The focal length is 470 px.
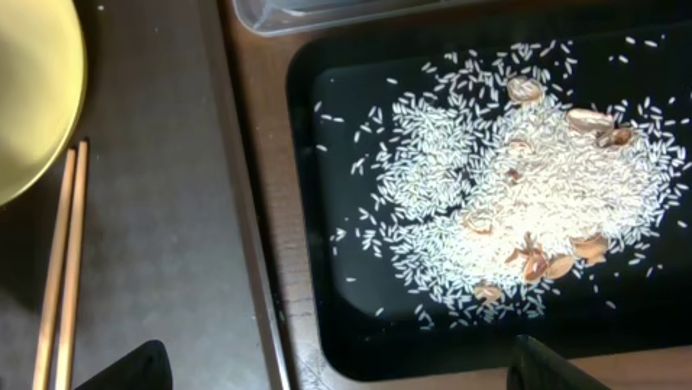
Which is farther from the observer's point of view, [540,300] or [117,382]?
[540,300]

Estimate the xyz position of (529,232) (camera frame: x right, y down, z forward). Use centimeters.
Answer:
(11.0, 2.3, 28.6)

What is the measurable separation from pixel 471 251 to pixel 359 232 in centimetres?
6.9

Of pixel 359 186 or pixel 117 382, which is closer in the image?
pixel 117 382

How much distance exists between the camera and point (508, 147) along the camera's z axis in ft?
0.93

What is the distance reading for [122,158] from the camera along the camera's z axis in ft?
0.93

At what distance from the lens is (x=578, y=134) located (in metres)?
0.28

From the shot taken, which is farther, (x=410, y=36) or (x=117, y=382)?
(x=410, y=36)

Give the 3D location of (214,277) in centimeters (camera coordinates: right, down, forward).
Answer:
(-8.2, 5.2, 28.9)

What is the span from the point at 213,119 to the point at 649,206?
10.52 inches

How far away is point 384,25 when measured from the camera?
27.9 centimetres

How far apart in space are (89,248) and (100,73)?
10.8 centimetres

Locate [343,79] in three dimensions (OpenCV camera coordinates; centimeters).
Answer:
(-0.2, -6.9, 28.1)

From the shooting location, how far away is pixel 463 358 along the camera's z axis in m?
0.28

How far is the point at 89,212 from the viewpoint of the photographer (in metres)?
0.28

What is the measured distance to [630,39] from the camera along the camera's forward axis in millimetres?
280

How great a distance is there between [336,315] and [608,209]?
0.18 m

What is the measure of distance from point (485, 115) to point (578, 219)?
0.276ft

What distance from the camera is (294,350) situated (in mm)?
295

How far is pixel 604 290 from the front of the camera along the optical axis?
0.954ft

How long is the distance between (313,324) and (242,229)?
7.4 centimetres
